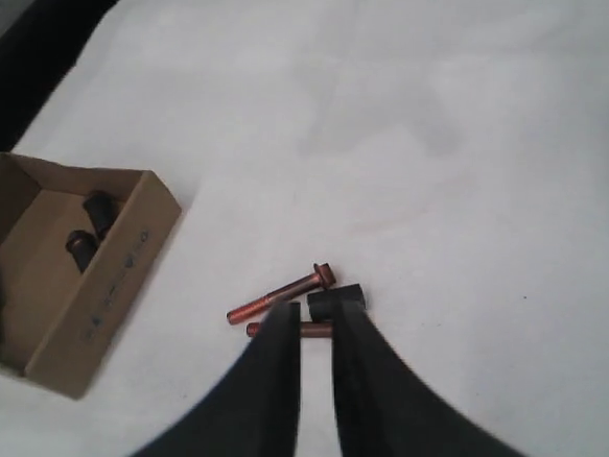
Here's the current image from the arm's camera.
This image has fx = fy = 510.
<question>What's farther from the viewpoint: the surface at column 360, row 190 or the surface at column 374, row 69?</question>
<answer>surface at column 374, row 69</answer>
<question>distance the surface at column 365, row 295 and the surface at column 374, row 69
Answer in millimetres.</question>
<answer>213</answer>
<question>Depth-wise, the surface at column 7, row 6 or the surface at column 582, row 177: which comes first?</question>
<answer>surface at column 582, row 177</answer>
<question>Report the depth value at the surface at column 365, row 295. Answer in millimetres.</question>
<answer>332</answer>
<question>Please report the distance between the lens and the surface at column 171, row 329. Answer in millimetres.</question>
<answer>350</answer>
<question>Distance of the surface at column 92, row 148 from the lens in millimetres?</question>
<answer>467</answer>
